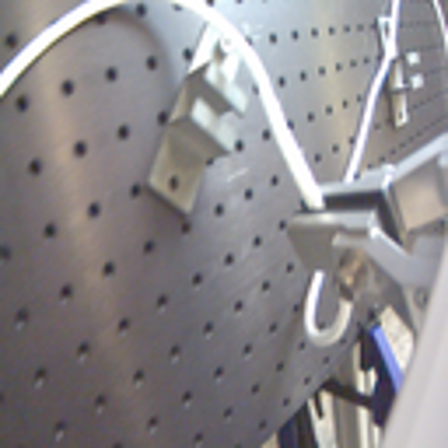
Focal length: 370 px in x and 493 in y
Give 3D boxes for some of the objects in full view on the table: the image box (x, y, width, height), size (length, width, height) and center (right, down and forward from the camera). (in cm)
- metal bracket: [147, 28, 101, 186], [8.3, 3.0, 2.9], [-1.0, -4.6, 20.1] cm

